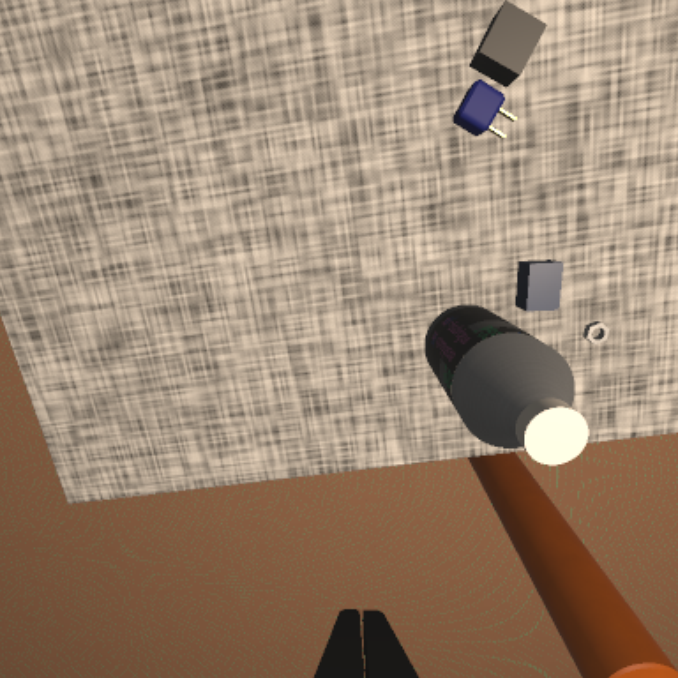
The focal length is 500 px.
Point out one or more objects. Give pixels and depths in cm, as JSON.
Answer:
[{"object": "charger", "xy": [481, 110], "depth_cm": 36.6}, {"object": "block", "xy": [539, 285], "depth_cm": 39.1}, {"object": "bottle", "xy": [505, 384], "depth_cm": 26.8}, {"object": "nut", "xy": [601, 336], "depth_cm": 42.0}, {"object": "cube", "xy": [507, 45], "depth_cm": 35.5}]

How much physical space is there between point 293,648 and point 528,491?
1.119 m

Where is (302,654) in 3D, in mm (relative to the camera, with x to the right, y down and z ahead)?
(-116, 1025, 1512)

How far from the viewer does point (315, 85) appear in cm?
39.0

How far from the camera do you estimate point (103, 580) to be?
4.799 ft

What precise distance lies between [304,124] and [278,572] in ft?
4.514

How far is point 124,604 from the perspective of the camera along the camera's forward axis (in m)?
1.482

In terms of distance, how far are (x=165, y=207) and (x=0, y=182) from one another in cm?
13.1

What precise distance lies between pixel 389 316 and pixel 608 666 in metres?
0.436

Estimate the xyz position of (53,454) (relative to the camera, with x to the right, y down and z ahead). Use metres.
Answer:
(-0.270, 0.110, 0.457)

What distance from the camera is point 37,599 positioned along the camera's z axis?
4.865 feet

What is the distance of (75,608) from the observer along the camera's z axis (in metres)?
1.488

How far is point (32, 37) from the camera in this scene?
15.20 inches

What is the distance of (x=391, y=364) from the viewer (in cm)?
43.3

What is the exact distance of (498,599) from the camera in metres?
1.454
